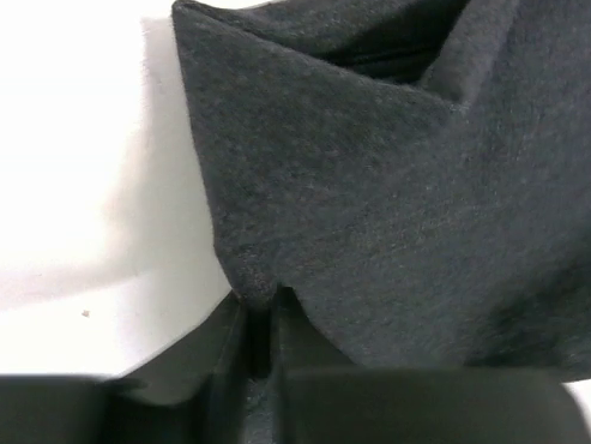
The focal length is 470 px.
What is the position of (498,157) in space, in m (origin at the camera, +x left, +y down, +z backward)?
(-0.075, -0.024, -0.176)

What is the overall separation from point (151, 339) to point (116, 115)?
0.079 m

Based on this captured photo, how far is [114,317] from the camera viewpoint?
157 millimetres

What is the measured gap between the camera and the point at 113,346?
0.161 m

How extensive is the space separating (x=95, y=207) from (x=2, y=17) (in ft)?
0.178

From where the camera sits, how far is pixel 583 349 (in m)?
0.246

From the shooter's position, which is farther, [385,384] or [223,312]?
[223,312]

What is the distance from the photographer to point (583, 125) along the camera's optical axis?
0.614 feet

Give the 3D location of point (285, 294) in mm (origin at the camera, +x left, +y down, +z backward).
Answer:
(3, 21, -132)

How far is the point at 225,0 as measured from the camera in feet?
0.444

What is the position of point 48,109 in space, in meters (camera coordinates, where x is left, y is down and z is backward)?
(0.068, -0.031, -0.127)

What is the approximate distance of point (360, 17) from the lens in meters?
0.141

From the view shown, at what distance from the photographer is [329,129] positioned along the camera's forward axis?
0.144 metres

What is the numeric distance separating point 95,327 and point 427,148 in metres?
0.127

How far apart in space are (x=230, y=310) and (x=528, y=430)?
0.303 ft

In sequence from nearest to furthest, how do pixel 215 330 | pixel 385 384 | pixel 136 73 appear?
pixel 385 384
pixel 215 330
pixel 136 73

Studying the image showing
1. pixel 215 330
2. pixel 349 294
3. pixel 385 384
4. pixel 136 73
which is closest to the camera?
pixel 385 384

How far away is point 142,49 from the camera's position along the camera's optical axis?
131 mm

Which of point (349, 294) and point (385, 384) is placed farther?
point (349, 294)

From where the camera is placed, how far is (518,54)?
16.2 cm

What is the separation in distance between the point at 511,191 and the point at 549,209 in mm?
28

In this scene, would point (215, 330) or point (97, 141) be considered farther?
point (97, 141)

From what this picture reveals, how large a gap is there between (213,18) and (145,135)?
3.9cm
